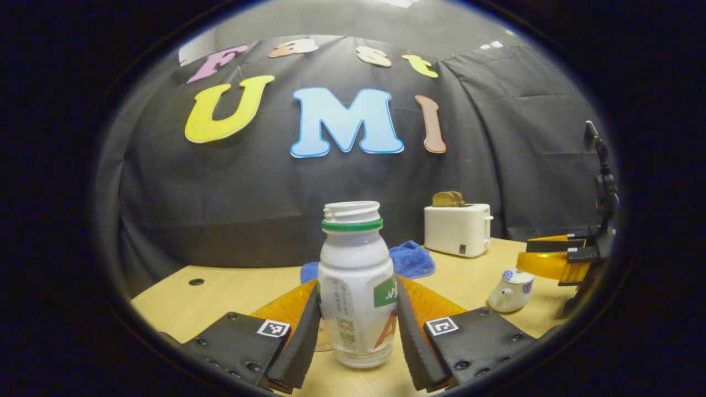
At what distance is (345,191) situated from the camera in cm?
51.4

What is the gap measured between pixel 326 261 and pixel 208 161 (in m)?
0.549

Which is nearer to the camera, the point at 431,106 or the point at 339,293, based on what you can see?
the point at 339,293

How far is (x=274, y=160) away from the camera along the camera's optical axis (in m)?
0.455

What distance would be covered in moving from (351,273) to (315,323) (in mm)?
50

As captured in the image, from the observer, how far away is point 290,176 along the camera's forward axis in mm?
469

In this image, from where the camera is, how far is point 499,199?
639mm

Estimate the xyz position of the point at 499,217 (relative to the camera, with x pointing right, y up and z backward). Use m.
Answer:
(0.732, -0.095, -0.639)

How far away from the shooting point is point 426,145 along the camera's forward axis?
618 mm

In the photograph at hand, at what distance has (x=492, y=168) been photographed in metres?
0.648

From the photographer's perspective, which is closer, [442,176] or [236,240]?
[236,240]

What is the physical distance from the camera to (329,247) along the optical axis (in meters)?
0.108

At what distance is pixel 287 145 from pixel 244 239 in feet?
1.139

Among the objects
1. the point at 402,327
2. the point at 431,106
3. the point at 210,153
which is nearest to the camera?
the point at 402,327

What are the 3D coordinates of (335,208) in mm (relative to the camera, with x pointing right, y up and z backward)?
(-11, -5, -106)

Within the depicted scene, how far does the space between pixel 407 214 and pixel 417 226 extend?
2.74 inches

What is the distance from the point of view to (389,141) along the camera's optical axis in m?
0.548
